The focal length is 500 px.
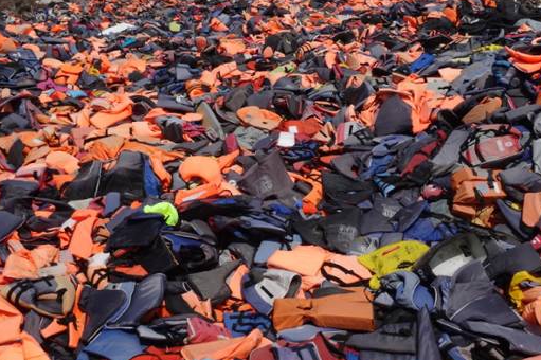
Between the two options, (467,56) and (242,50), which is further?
(242,50)

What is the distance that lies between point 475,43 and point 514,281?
693cm

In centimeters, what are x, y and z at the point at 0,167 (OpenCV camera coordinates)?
(-384, -18, 704)

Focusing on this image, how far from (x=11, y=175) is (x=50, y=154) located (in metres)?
0.61

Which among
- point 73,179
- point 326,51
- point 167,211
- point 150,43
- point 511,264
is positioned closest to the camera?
point 511,264

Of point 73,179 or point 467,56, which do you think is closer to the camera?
point 73,179

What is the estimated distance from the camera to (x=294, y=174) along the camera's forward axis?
675 cm

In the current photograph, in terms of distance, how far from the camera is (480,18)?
11.7 metres

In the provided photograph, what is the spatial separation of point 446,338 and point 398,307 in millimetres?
433

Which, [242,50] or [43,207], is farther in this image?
[242,50]

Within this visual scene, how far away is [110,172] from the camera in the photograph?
6.32m

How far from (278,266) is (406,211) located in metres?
1.68

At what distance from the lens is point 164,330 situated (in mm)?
4188

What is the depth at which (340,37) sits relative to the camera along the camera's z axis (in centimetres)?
1309

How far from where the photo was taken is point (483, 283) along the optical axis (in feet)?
13.8

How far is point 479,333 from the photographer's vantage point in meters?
3.84

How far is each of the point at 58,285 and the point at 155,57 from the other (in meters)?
9.15

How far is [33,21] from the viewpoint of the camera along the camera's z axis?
56.7 ft

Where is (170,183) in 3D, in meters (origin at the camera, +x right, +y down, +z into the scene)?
(-1.33, 0.04, 6.61)

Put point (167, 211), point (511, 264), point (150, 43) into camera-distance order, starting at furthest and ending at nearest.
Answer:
point (150, 43)
point (167, 211)
point (511, 264)

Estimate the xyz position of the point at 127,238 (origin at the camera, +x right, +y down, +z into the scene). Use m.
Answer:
(-1.42, 0.58, 4.96)

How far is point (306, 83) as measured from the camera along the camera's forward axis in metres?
9.56

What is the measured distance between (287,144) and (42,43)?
31.5 ft
